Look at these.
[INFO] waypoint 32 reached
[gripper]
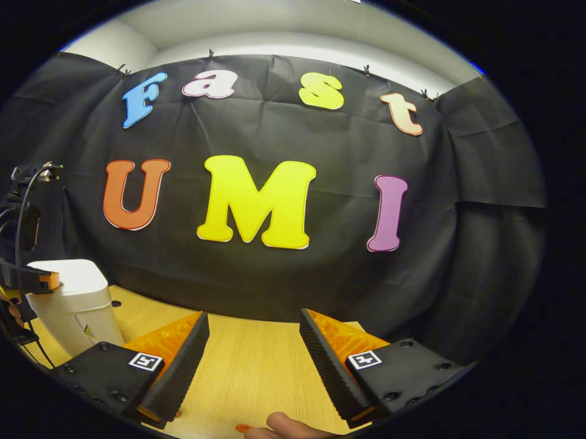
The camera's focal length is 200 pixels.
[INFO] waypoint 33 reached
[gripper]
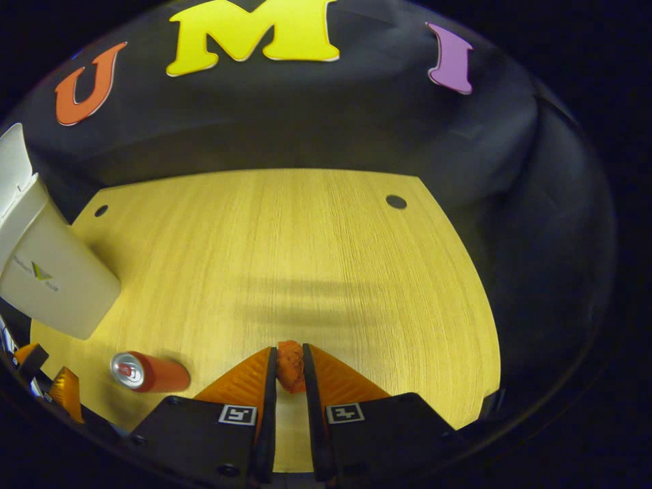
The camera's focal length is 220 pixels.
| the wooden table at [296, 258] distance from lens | 34.6 cm. |
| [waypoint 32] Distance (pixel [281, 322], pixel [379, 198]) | 58.6 cm. |
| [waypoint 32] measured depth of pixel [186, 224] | 54.3 cm. |
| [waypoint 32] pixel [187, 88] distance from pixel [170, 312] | 103.4 cm. |
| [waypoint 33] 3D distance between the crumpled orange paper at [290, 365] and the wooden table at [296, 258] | 23.9 cm. |
